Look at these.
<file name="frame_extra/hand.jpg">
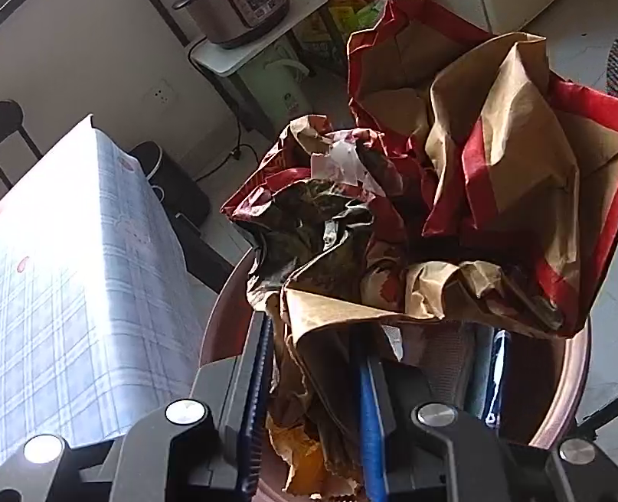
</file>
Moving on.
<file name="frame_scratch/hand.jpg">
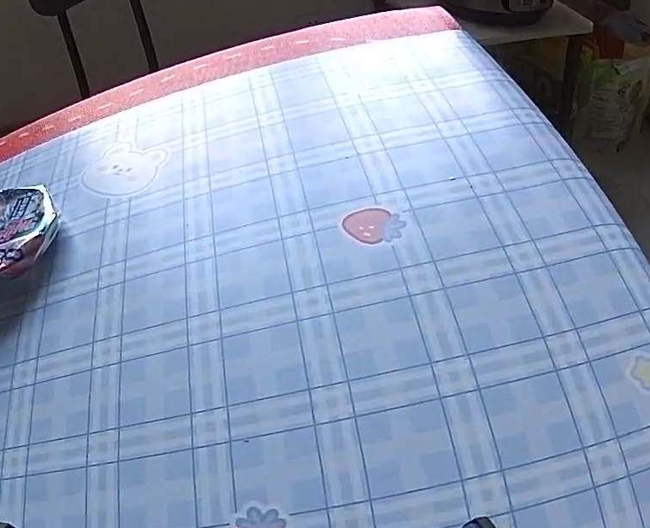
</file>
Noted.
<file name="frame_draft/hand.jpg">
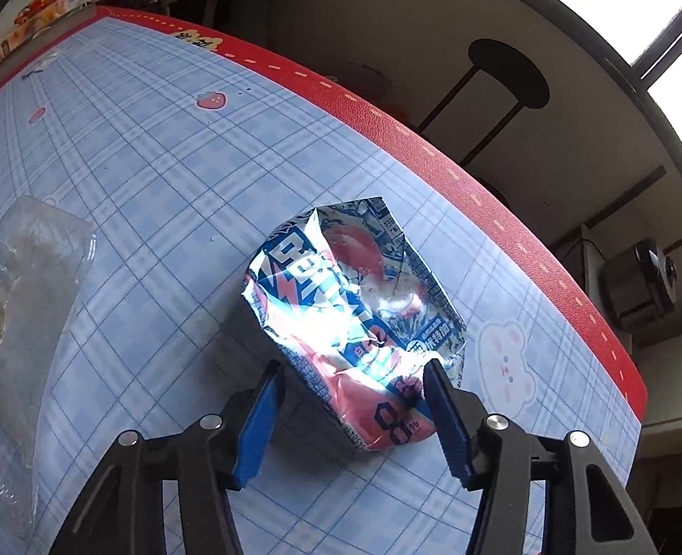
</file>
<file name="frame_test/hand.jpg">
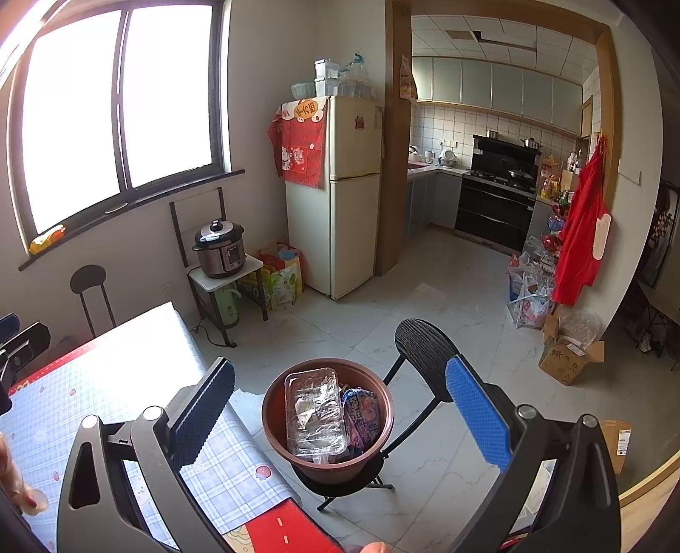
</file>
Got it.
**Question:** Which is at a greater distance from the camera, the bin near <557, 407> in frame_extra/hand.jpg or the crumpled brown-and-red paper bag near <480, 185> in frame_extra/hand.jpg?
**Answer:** the bin

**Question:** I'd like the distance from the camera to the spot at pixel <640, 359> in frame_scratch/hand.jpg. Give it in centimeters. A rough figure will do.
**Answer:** 20 centimeters

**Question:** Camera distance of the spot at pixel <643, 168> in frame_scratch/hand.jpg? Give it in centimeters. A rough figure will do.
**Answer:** 129 centimeters

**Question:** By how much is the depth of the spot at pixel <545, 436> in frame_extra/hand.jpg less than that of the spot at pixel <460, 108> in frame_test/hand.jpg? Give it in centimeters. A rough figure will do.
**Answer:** 234 centimeters

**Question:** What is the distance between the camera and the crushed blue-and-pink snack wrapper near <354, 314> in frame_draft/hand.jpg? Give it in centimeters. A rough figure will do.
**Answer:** 13 centimeters

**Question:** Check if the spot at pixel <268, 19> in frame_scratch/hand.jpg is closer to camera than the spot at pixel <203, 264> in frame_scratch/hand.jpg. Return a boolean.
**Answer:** false

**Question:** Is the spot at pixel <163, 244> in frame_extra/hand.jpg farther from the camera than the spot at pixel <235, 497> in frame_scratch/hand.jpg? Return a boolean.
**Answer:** true

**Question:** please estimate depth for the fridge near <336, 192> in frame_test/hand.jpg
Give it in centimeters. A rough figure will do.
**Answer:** 147 centimeters

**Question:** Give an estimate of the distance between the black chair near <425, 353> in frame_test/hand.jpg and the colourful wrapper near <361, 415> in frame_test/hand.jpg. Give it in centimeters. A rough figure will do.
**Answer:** 21 centimeters

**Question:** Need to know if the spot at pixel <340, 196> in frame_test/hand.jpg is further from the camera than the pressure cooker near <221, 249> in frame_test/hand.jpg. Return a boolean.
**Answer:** true

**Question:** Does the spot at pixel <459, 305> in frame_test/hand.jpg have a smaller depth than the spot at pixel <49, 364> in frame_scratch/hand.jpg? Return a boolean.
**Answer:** false

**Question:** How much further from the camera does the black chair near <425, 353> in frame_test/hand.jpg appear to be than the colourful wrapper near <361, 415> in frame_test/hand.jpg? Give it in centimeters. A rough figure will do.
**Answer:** 9 centimeters

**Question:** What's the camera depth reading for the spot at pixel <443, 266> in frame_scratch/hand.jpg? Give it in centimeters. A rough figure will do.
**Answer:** 24 centimeters

